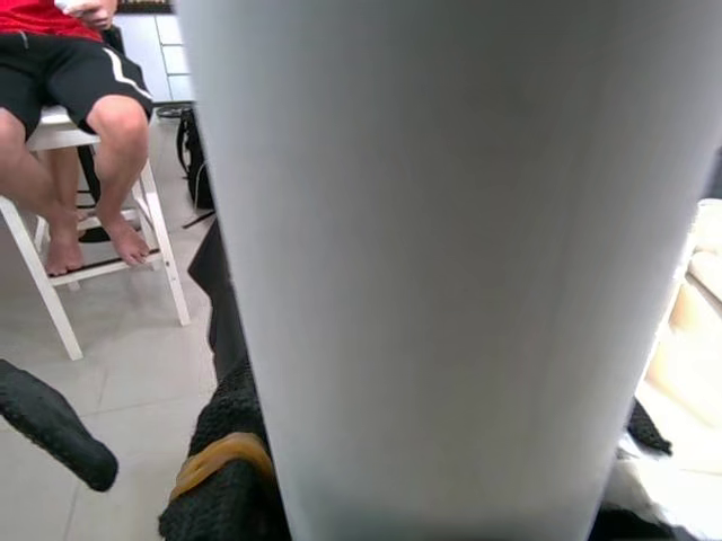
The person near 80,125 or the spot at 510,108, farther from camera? That's the person near 80,125.
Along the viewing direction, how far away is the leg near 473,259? 4.6 cm, roughly.
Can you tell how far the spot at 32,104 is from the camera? 92.1 cm, roughly.
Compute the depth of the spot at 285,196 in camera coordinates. Estimated at 4.8 cm.
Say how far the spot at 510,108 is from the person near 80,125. Around 113.3 cm.
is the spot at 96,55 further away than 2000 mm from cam no
